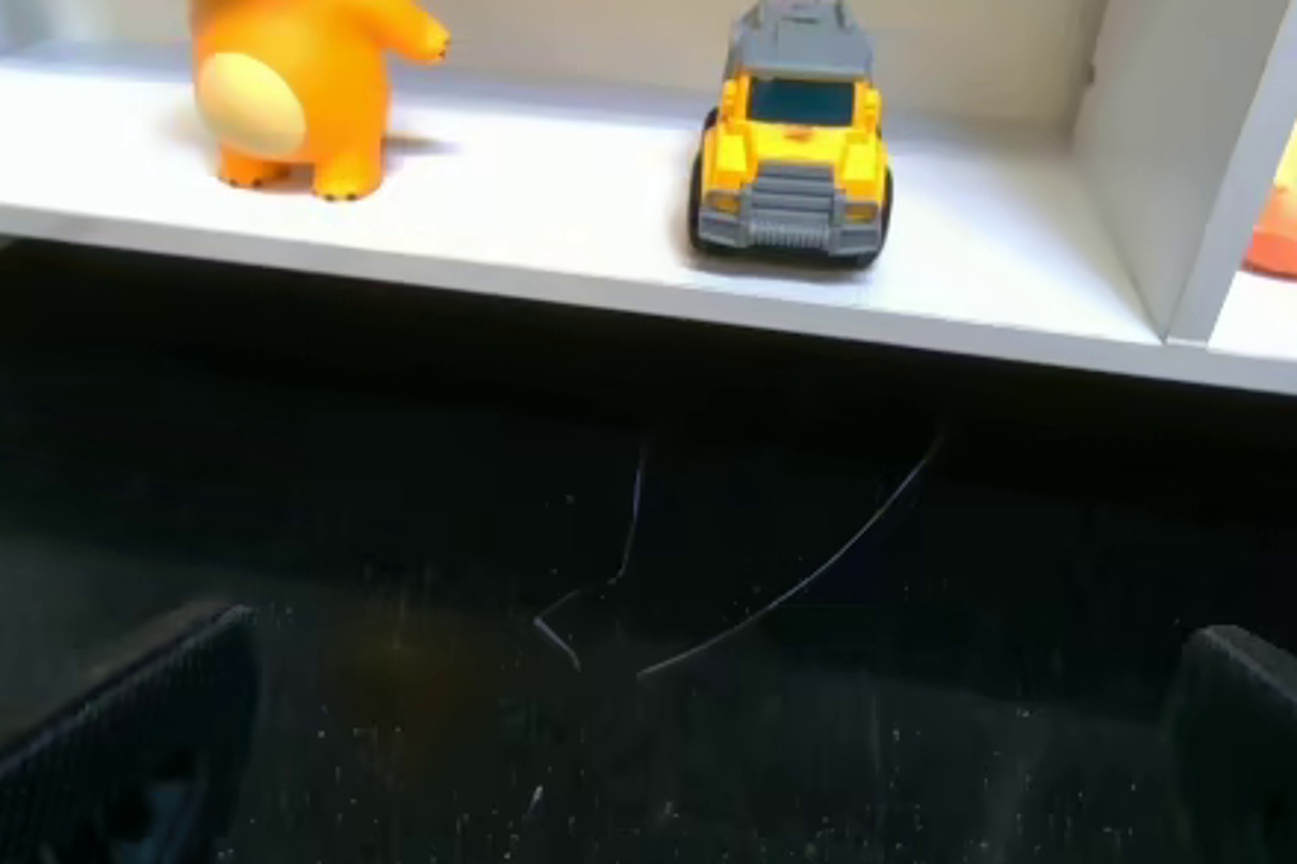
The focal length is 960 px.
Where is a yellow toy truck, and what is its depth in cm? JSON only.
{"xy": [794, 187], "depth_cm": 28.4}
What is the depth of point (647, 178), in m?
0.373
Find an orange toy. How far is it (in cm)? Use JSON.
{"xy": [296, 13], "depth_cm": 30.9}
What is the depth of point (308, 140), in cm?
32.9
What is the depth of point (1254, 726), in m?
0.084
